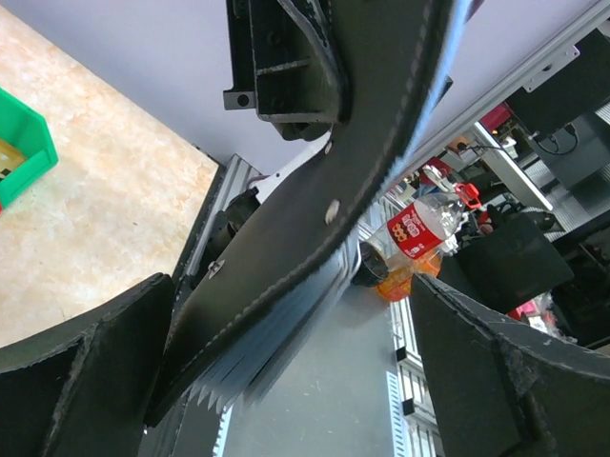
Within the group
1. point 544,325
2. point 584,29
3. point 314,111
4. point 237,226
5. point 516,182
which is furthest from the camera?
point 544,325

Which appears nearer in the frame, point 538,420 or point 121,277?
point 538,420

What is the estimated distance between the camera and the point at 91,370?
86 millimetres

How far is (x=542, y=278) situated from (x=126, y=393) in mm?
2990

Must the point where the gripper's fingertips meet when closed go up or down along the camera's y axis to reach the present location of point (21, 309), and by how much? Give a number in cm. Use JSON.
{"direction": "down", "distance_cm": 7.2}

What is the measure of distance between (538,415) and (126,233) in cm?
61.8

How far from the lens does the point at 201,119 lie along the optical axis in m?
0.90

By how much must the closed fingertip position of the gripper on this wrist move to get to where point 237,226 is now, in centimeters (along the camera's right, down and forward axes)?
(-9.7, -2.3, 47.4)

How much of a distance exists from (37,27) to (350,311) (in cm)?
84.0

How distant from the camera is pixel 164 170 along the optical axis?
0.75 m

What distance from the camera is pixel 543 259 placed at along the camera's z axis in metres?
2.65

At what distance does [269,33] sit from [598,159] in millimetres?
5190

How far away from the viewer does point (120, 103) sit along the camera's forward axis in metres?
0.78

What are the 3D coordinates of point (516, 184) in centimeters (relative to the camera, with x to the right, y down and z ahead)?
(53.7, -11.3, 106.2)

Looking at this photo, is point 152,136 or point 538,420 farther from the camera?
point 152,136

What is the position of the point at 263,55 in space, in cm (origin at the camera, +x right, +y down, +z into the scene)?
(-2.0, -8.4, 19.9)

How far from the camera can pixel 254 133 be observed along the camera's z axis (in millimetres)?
917

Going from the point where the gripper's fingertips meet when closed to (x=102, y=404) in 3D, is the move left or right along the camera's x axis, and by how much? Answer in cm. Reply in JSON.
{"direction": "left", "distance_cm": 4.1}

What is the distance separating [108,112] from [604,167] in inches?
196.72

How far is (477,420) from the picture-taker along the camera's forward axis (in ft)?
0.31

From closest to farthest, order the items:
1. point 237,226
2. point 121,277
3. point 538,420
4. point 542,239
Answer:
point 538,420 → point 121,277 → point 237,226 → point 542,239

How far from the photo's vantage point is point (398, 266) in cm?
94.9

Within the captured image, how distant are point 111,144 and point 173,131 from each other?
0.17 m

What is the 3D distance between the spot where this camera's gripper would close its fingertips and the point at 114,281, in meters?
0.47

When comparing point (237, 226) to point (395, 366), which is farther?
point (395, 366)

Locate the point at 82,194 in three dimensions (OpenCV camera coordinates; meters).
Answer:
(-0.327, -0.050, 0.591)

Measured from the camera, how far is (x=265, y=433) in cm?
56.9
